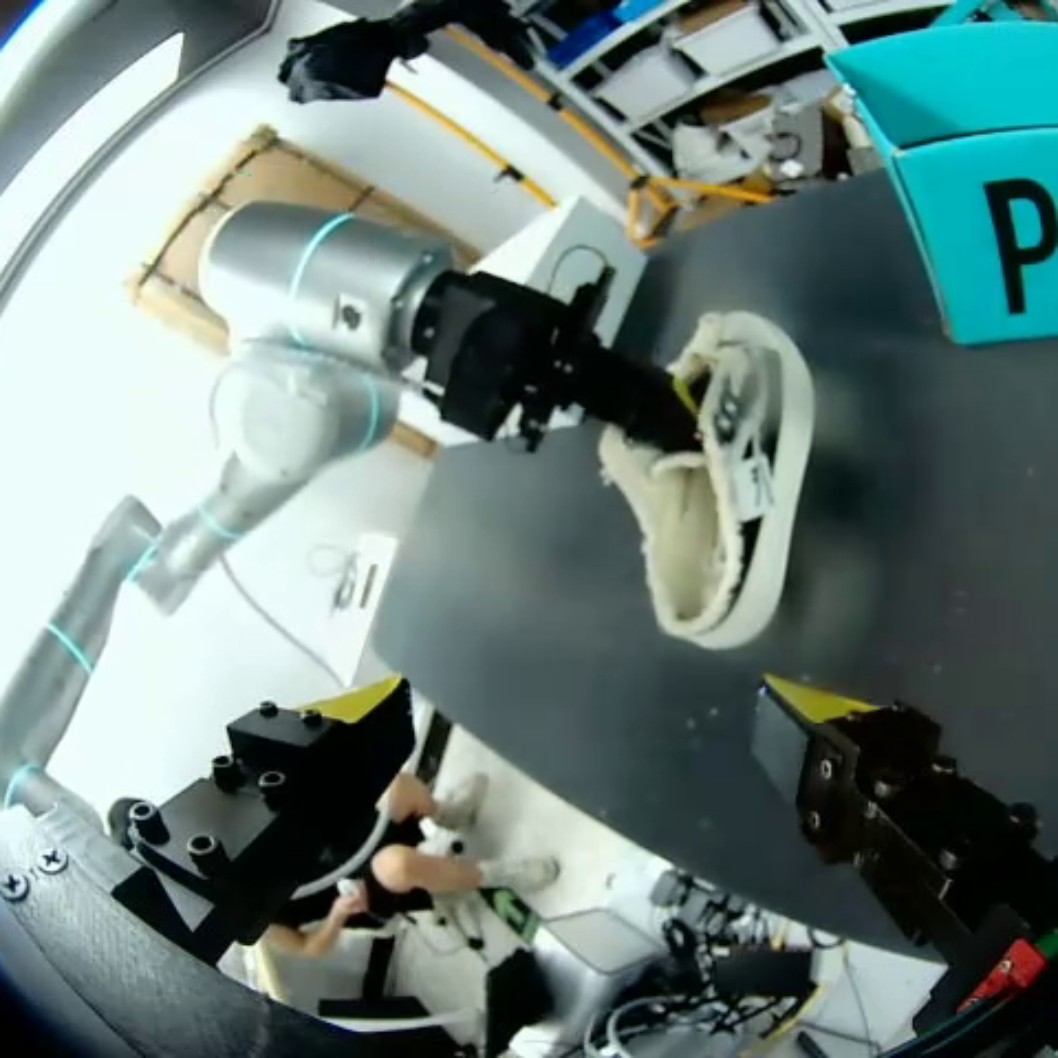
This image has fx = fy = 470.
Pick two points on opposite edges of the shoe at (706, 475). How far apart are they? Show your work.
Physical size ≈ 13.5 cm
Opposite edges: (600, 455), (799, 494)
Size in pixels = √((799 − 600)² + (494 − 455)²) = 203 px
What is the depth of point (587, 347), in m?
0.26
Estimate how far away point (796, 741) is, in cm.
8.3
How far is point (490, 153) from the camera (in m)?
1.17
